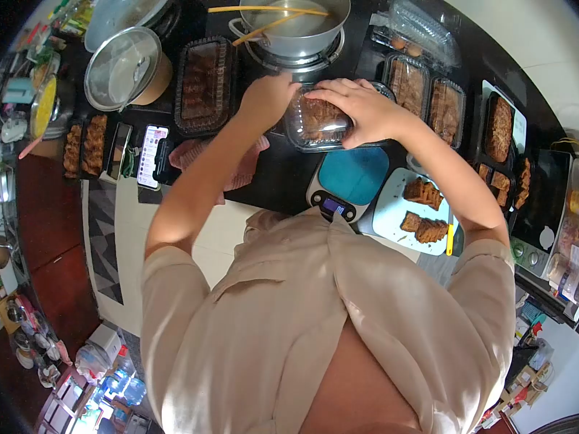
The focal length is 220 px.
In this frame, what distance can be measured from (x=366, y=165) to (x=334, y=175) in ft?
0.253

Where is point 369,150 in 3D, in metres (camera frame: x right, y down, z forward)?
(0.175, -0.148, 0.457)

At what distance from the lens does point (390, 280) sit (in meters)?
0.215

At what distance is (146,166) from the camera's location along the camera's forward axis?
49.0cm

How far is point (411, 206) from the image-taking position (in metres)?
0.522

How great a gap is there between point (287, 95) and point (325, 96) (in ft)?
0.200

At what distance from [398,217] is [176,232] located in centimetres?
50.4

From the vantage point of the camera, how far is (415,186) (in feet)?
1.574

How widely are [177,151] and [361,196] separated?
1.449 ft

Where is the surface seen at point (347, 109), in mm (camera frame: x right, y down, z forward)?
(87, -166, 304)

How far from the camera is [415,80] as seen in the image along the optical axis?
407 millimetres

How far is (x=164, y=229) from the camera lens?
26.4 cm

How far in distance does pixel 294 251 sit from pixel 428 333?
173 mm

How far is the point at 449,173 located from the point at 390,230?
0.312 meters

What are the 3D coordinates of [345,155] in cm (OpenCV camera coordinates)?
(12.1, -13.5, 46.4)

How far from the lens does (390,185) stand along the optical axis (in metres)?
0.509

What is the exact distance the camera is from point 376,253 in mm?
251

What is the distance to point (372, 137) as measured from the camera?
30.7 centimetres
